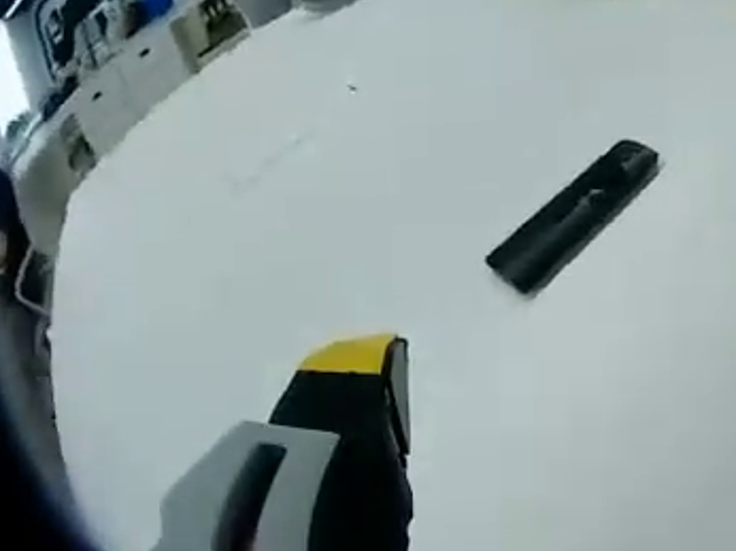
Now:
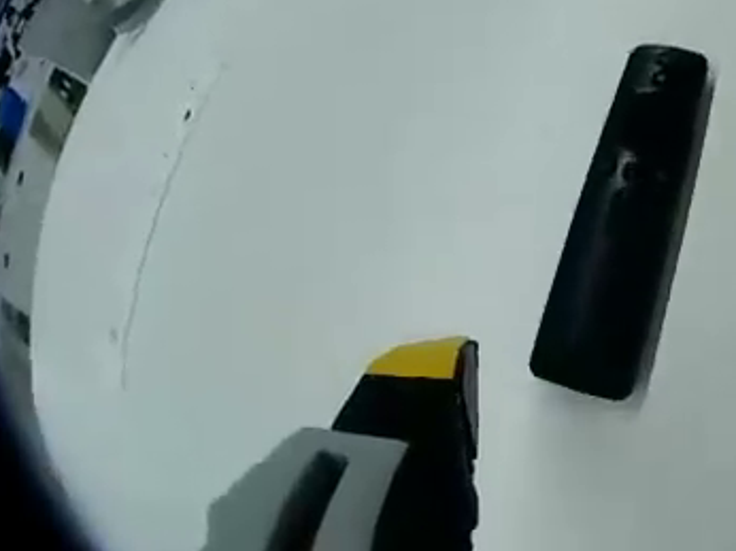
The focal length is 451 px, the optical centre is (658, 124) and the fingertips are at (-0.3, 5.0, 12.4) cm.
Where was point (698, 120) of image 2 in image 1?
[639, 188]
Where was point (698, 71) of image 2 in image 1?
[650, 161]
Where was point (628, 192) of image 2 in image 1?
[586, 208]
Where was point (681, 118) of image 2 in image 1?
[628, 182]
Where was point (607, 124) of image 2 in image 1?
[586, 172]
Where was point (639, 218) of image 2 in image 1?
[578, 223]
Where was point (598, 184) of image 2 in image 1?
[569, 199]
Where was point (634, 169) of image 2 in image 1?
[597, 197]
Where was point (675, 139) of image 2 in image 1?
[619, 192]
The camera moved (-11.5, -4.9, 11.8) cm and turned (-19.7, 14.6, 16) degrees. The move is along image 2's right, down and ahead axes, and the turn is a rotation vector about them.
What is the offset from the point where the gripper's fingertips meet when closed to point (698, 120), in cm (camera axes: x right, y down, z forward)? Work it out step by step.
In image 1: (639, 188)
Lens distortion: small
Without the rotation = (639, 188) rotated by (19.7, -14.6, -16) degrees = (517, 52)
Shift in x = 517 − 698 = -181 px
Pixels from centre = 517 − 658 = -141 px
Depth = (focal length × move right − pixels from centre × move ahead) ÷ shift = (451 × (-11.5) − (-141) × 11.8) ÷ (-181) = (-5186.5 − (-1663.8)) ÷ (-181) = -3522.7 ÷ (-181) = 19.5 cm
Right of the camera = (x − centre x) × depth ÷ focal length = (698 − 658) × 19.5 ÷ 451 = 1.7 cm
Down from the camera = (y − centre y) × depth ÷ focal length = (120 − 124) × 19.5 ÷ 451 = -0.2 cm
From the fingertips = (right, down, depth) − fingertips = (1.7, -0.2, 19.5) − (-0.3, 5.0, 12.4) = (2.0, -5.2, 7.1) cm
Is that point where the fingertips would close? no
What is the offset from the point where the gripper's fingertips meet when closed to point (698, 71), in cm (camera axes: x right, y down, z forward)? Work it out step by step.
In image 1: (650, 161)
Lens distortion: small
Without the rotation = (650, 161) rotated by (19.7, -14.6, -16) degrees = (519, 21)
Shift in x = 519 − 698 = -179 px
Pixels from centre = 519 − 658 = -139 px
Depth = (focal length × move right − pixels from centre × move ahead) ÷ shift = (451 × (-11.5) − (-139) × 11.8) ÷ (-179) = (-5186.5 − (-1640.2)) ÷ (-179) = -3546.3 ÷ (-179) = 19.8 cm
Right of the camera = (x − centre x) × depth ÷ focal length = (698 − 658) × 19.8 ÷ 451 = 1.8 cm
Down from the camera = (y − centre y) × depth ÷ focal length = (71 − 124) × 19.8 ÷ 451 = -2.3 cm
From the fingertips = (right, down, depth) − fingertips = (1.8, -2.3, 19.8) − (-0.3, 5.0, 12.4) = (2.1, -7.3, 7.4) cm
Is that point where the fingertips would close? no
